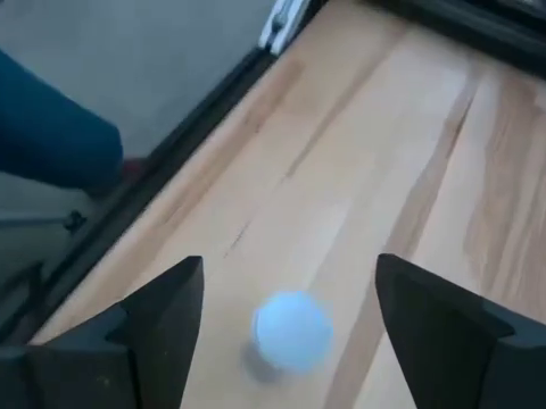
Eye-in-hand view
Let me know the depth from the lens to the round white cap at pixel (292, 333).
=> 12.1 cm
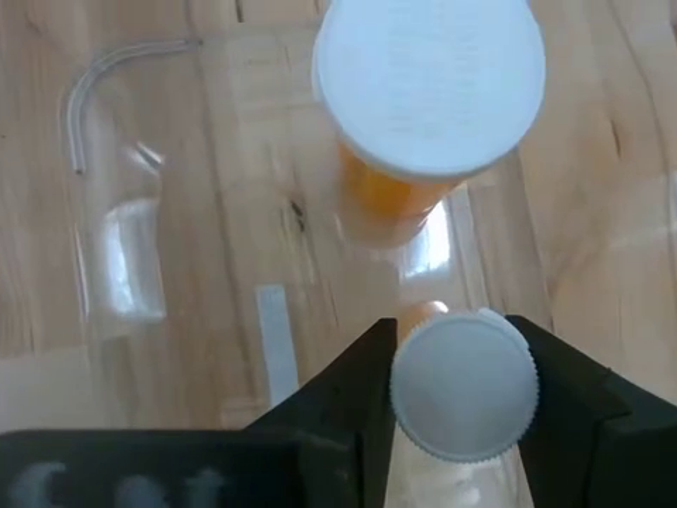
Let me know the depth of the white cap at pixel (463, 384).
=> 8.3 cm
